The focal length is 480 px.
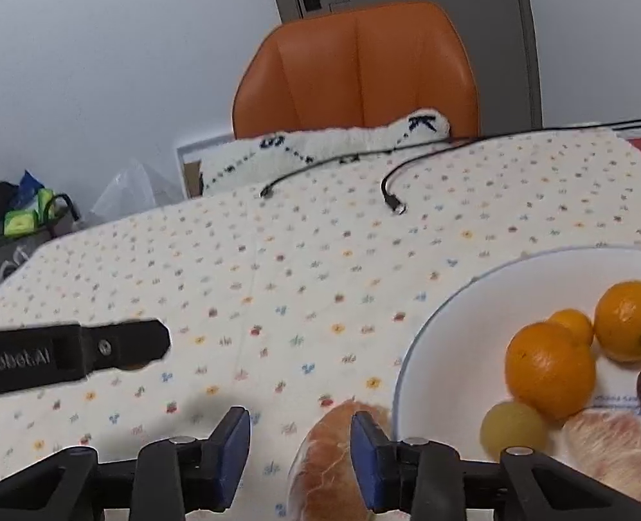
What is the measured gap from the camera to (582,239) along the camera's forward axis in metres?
0.305

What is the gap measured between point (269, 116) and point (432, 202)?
0.585 meters

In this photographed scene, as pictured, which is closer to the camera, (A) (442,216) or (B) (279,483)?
(B) (279,483)

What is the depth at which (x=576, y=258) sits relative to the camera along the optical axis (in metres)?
0.228

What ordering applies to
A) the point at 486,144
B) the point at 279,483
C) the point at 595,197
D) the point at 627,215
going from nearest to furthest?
the point at 279,483 < the point at 627,215 < the point at 595,197 < the point at 486,144

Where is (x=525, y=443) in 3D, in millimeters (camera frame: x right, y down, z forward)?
(77, 66, 157)

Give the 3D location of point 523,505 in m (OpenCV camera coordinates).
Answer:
(0.034, 0.039, 0.065)

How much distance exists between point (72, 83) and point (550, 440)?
188.0cm

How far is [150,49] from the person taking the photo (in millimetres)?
1526

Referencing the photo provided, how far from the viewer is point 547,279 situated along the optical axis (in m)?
0.228

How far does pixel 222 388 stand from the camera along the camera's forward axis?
257mm

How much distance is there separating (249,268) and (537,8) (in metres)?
1.591

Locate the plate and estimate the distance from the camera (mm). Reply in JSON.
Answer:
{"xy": [445, 330], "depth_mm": 208}

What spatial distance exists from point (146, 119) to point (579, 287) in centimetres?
171.4

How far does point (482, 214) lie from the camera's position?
13.97 inches

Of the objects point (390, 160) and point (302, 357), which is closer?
point (302, 357)

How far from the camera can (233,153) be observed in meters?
0.880

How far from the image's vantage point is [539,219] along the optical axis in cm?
34.0

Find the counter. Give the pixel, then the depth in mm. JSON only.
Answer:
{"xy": [284, 279], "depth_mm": 342}
